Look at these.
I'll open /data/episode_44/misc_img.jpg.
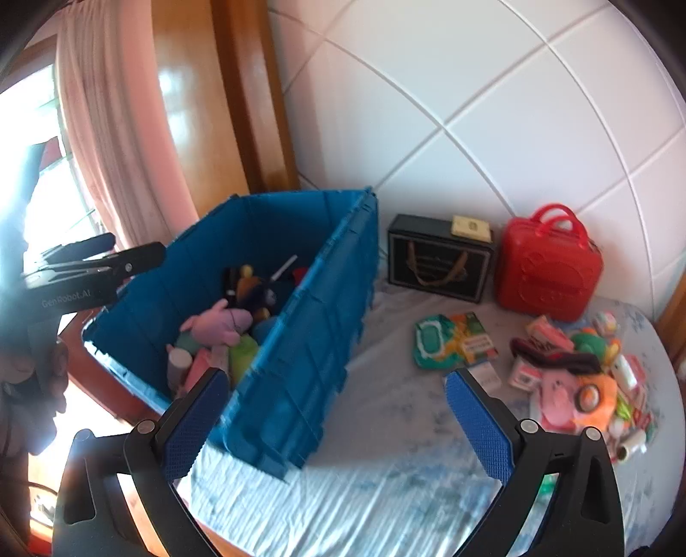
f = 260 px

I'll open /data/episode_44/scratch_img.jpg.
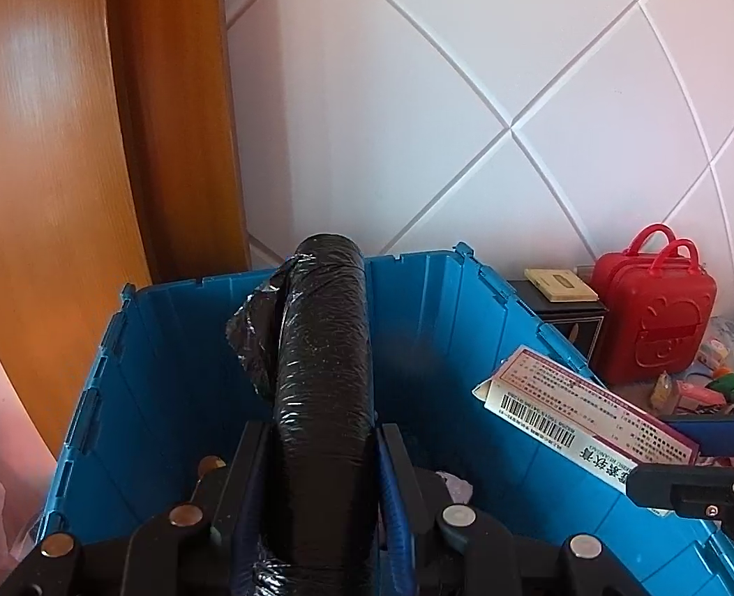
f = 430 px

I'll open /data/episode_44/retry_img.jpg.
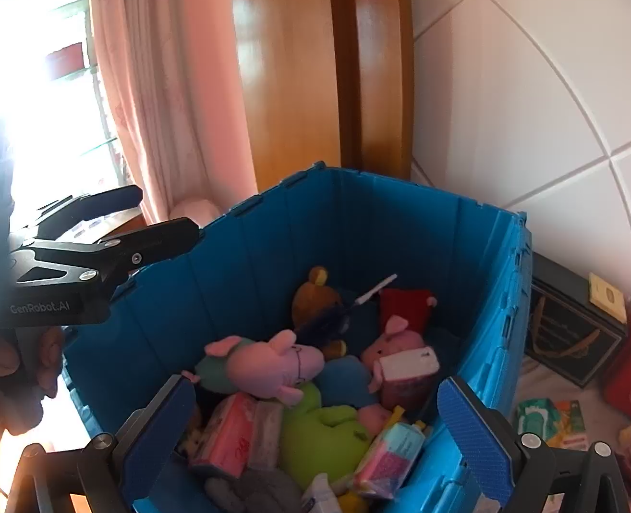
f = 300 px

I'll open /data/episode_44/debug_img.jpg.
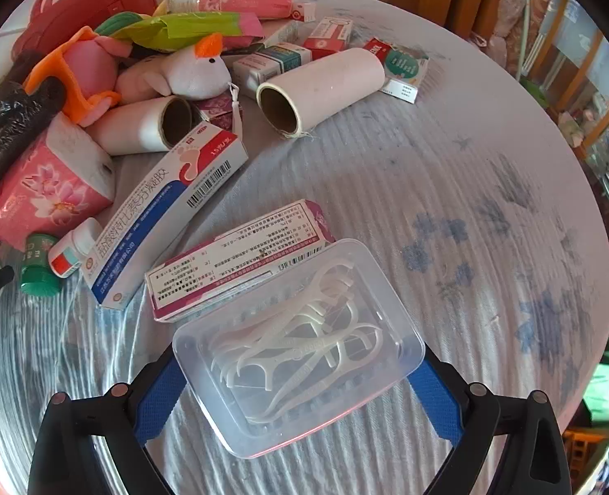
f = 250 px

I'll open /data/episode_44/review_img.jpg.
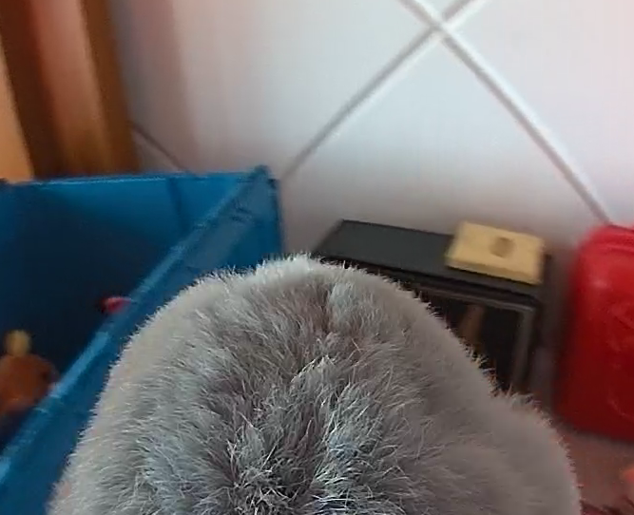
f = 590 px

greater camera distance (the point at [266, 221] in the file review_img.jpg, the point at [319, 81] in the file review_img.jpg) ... the point at [319, 81] in the file review_img.jpg
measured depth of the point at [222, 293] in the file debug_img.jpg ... 4.6 inches
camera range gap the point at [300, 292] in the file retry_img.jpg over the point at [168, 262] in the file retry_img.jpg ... 8.1 inches
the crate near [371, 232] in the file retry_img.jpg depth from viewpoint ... 23.1 inches
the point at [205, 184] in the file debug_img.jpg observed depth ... 5.5 inches
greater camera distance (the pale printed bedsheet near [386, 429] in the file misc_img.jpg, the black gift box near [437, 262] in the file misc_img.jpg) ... the black gift box
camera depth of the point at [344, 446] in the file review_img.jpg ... 2.6 inches
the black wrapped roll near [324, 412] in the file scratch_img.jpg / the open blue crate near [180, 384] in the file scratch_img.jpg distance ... 16.7 inches
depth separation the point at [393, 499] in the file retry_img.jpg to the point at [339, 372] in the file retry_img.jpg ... 8.7 inches
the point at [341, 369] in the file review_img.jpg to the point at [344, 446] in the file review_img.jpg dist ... 0.4 inches
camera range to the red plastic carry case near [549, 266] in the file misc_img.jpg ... 18.8 inches
